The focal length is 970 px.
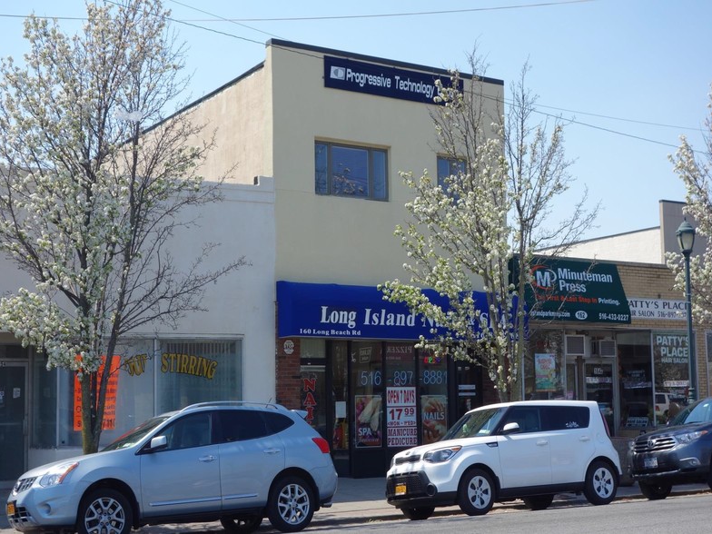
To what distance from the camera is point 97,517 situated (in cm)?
1187

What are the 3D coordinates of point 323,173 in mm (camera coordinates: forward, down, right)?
(20484, -1973, -683)

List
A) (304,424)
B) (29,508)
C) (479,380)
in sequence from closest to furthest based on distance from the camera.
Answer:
(29,508), (304,424), (479,380)

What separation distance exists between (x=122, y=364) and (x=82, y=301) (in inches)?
138

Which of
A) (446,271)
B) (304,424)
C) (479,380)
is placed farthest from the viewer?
(479,380)

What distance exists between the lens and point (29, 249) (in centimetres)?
1388

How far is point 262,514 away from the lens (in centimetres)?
1315

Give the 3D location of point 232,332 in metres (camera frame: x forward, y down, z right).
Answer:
(18.70, 1.27, -2.38)

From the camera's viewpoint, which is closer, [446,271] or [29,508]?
[29,508]

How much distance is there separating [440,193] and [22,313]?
829 cm

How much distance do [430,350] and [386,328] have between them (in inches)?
58.0

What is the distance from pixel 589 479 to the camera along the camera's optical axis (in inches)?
618

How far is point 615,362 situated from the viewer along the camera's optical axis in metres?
24.9

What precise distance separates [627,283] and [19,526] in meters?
16.7

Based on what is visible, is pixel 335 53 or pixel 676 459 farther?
pixel 335 53

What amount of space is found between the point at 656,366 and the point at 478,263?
30.2 feet

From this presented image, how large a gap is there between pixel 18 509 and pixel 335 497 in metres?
6.85

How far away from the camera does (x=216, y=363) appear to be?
1881 centimetres

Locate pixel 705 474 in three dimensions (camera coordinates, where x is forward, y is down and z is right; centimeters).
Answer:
(1602, 344, 579)

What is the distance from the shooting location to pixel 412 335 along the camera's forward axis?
20.2 metres

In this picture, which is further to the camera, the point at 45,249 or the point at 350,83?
the point at 350,83

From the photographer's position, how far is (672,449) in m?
16.2

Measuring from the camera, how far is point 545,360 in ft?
77.0
